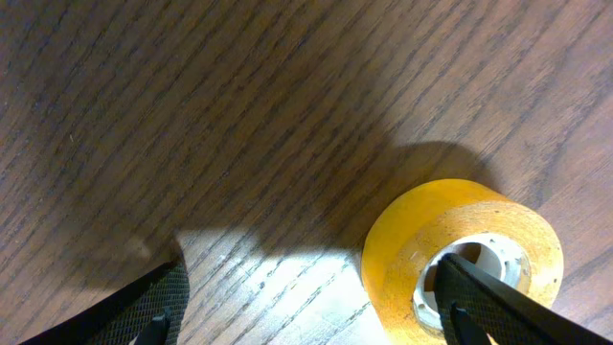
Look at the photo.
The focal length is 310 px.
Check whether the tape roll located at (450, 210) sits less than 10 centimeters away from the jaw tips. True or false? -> True
